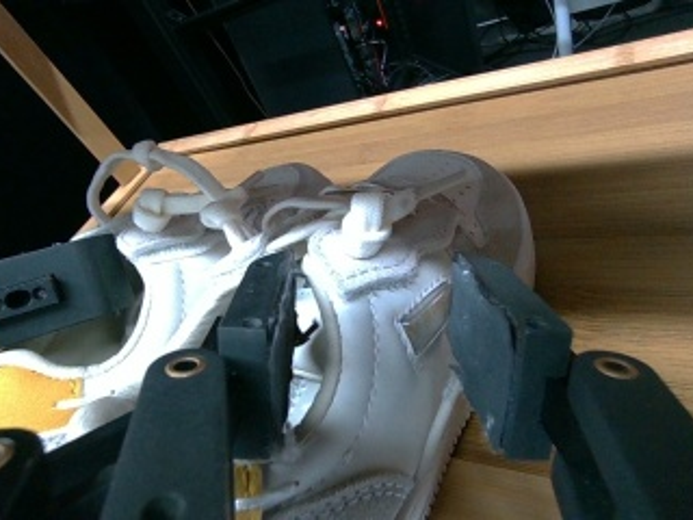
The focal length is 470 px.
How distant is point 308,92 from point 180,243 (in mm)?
1783

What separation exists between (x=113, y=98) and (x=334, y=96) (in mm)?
797

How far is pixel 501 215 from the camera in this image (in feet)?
0.506

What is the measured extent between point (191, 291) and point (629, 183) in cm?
15.6

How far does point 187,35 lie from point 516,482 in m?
1.615

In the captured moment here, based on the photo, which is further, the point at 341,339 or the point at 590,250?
the point at 590,250

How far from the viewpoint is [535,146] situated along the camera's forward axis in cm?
20.8

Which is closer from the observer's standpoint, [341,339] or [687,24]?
[341,339]

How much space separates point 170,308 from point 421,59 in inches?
89.89

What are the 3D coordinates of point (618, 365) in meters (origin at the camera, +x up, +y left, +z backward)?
(-0.016, -0.040, -0.071)

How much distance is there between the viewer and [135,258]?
0.392 ft

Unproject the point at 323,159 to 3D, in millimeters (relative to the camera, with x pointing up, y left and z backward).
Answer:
(58, 13, -271)

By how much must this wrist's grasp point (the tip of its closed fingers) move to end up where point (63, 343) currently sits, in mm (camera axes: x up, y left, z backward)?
(-16, 80, -9)

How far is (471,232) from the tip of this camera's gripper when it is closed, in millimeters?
44

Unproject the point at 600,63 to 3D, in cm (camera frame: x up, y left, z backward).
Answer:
(9.2, -11.9, -22.3)

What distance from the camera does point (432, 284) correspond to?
4.30 inches

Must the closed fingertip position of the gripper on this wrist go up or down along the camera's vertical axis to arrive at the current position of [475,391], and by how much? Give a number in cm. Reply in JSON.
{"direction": "down", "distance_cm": 1.8}

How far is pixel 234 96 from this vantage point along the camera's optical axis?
5.437ft

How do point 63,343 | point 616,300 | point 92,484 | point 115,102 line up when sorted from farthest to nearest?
point 115,102 → point 616,300 → point 63,343 → point 92,484

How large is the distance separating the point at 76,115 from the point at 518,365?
0.356m

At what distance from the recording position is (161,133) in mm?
1540

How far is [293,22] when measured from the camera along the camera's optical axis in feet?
5.242

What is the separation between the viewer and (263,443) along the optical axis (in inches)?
2.86

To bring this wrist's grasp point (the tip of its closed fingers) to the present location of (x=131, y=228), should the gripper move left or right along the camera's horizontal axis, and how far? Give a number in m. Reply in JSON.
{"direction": "left", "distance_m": 0.063}

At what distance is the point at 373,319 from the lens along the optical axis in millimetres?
97

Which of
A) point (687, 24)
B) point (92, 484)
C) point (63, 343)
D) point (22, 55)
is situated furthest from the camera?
point (687, 24)

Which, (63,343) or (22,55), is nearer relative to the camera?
(63,343)
